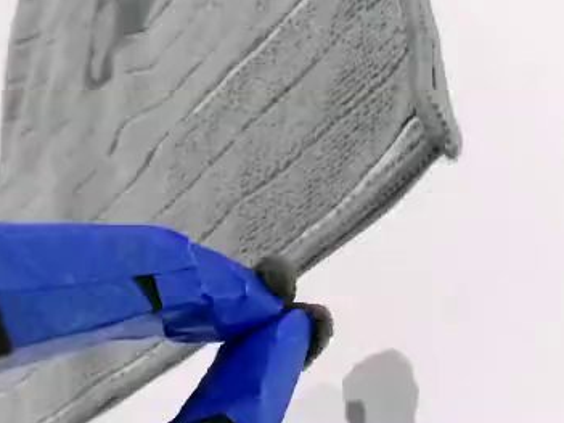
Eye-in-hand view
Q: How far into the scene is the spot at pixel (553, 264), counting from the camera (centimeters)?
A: 12.5 centimeters
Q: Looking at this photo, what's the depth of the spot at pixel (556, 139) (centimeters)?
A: 13.2 centimeters
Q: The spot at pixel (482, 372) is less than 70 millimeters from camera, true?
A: No
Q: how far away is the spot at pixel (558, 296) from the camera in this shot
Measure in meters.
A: 0.122 meters
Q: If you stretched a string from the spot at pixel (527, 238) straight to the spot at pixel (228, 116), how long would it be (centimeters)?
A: 11.6 centimeters
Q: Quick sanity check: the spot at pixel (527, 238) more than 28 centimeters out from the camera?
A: No
